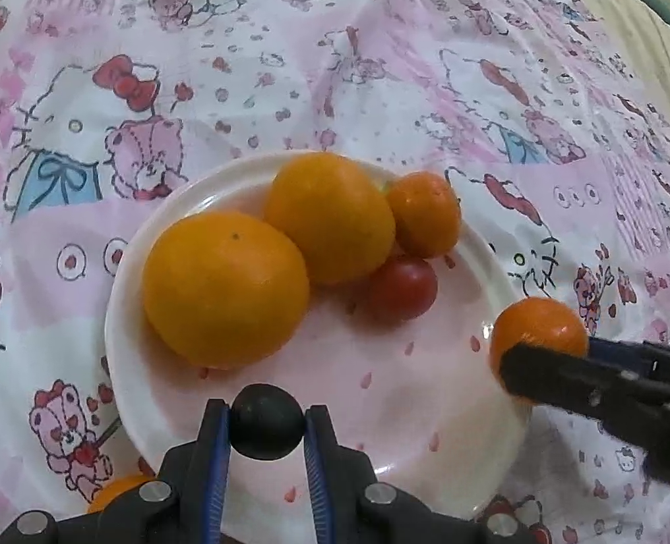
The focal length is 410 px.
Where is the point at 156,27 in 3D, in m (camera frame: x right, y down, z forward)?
(-0.129, -0.199, 0.257)

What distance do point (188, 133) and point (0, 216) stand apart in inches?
4.37

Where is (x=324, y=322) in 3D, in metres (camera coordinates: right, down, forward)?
(-0.005, 0.024, 0.194)

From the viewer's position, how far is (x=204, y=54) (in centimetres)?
23.3

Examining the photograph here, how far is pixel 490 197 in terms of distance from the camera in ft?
0.822

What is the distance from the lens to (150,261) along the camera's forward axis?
0.140m

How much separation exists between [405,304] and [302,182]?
74mm

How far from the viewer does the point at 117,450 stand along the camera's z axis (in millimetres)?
132

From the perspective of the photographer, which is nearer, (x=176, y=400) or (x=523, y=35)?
(x=176, y=400)

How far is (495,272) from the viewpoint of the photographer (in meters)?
0.214

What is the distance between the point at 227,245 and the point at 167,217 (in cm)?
5.0

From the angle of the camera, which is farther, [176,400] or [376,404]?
[376,404]

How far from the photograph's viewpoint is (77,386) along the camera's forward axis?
0.133m

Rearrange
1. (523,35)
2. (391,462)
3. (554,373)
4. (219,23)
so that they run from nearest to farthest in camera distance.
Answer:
(554,373), (391,462), (219,23), (523,35)

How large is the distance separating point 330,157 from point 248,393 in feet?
0.357

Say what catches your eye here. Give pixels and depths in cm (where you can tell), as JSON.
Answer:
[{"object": "small orange fruit", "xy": [117, 486]}, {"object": "red tomato", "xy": [403, 288], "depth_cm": 19.0}, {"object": "small tangerine", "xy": [423, 213], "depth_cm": 19.0}, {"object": "small dark round fruit", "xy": [266, 433], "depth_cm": 10.5}, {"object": "white plate", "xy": [401, 411], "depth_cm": 18.2}]

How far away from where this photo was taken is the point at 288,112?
0.738 ft

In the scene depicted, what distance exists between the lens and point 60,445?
12.1 centimetres
